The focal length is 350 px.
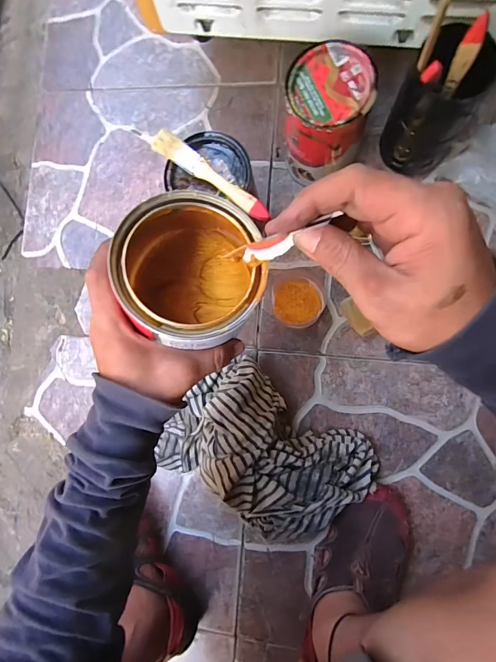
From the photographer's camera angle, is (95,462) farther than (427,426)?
No

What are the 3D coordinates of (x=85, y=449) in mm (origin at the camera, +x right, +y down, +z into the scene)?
(-115, 84, 249)

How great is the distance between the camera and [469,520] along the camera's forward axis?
0.470 meters

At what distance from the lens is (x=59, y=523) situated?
0.792ft

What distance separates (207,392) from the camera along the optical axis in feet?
1.635

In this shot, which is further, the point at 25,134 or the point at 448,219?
the point at 25,134

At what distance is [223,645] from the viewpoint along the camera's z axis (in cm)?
49.5

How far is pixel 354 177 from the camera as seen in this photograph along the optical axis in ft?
0.522

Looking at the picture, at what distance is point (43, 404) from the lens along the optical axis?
564 millimetres

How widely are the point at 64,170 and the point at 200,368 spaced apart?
20.15 inches

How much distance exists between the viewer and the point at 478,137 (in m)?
0.485

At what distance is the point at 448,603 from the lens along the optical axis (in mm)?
208

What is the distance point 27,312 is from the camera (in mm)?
583

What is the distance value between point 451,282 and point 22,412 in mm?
631

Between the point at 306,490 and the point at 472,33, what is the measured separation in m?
0.521

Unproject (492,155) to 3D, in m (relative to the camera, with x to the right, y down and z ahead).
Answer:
(0.318, -0.227, 0.461)

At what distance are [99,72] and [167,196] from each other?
1.720 feet

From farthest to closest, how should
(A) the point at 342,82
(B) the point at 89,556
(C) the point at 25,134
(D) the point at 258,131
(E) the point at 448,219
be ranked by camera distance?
(C) the point at 25,134, (D) the point at 258,131, (A) the point at 342,82, (B) the point at 89,556, (E) the point at 448,219

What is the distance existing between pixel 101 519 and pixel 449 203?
0.922 feet

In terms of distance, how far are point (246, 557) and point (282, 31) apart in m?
0.690

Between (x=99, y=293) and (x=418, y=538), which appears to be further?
(x=418, y=538)

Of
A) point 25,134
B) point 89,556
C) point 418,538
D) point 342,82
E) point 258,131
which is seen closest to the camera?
point 89,556

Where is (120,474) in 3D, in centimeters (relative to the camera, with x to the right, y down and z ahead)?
(-8.7, 9.9, 24.2)
